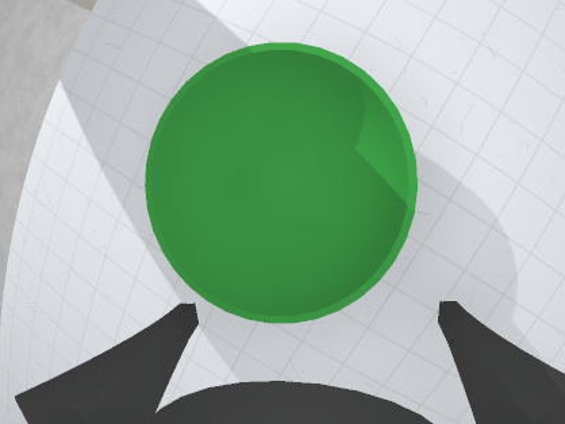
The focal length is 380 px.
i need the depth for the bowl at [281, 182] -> It's about 16.1 centimetres away.
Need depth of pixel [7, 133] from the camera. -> Close to 105.6 centimetres.
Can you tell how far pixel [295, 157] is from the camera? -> Depth: 15.9 centimetres.
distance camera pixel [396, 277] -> 15.7 centimetres or so.
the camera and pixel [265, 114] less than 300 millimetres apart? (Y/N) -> Y.
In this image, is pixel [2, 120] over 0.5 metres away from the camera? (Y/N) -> Y.
